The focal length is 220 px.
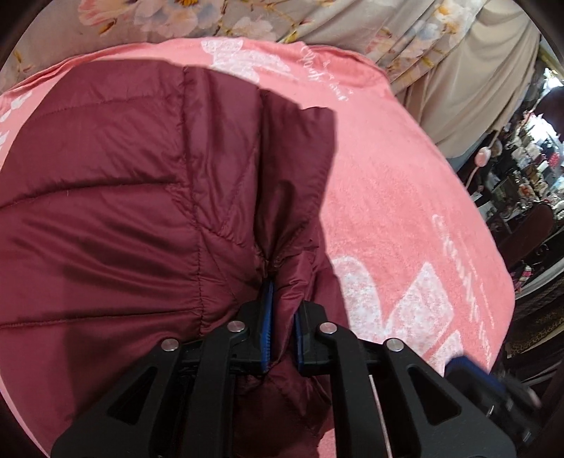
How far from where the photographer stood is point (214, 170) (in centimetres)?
10.2

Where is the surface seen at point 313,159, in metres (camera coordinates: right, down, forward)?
(0.015, -0.034, 0.102)

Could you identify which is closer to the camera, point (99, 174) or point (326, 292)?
point (99, 174)

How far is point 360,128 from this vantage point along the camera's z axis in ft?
1.137

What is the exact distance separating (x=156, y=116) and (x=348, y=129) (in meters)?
0.311

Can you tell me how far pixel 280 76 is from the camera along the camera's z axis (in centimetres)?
35.2

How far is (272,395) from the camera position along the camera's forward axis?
0.078 m

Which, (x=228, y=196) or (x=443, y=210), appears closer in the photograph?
(x=228, y=196)

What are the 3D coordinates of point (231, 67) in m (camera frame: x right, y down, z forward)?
(-0.097, -0.312, 0.327)

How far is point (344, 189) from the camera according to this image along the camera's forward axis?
240mm

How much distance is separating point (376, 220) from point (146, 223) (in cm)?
22.1

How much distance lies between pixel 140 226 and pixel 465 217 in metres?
0.520

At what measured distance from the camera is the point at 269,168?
0.355ft

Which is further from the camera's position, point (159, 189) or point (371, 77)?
point (371, 77)

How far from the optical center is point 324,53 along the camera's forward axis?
0.473 meters

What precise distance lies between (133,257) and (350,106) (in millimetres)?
452

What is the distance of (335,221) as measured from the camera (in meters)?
0.210
